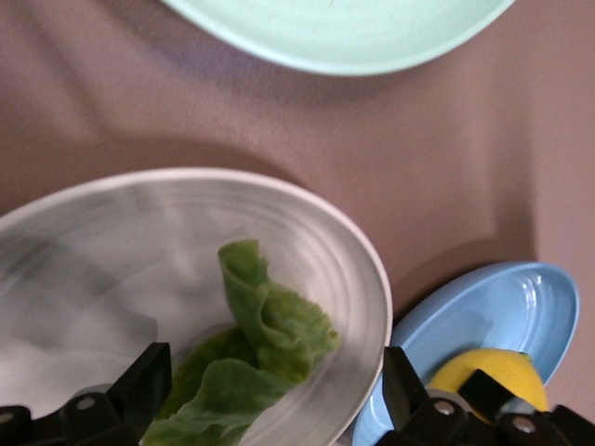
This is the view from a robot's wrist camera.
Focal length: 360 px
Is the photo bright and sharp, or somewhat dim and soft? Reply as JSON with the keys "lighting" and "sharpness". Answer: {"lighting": "somewhat dim", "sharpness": "slightly soft"}
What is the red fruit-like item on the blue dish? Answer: It's yellow, not red, and looks like a lemon.
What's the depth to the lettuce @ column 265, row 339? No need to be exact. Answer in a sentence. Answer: The depth is 0.16 m.
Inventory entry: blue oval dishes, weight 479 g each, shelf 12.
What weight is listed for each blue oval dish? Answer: The listed weight is 479 g each.
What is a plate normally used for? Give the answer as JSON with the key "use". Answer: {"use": "holding and serving food"}
